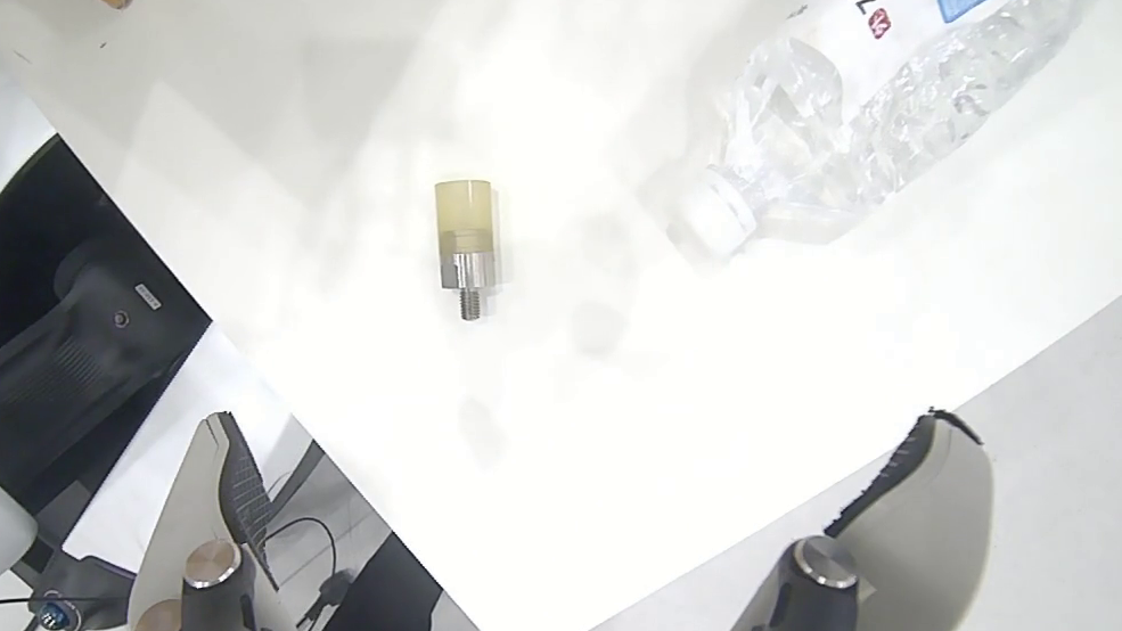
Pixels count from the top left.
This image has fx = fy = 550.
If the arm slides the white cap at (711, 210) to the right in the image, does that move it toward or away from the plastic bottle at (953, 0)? Toward
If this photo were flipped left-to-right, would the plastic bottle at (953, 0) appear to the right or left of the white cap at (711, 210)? Left
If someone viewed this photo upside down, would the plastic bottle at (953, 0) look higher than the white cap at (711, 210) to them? No
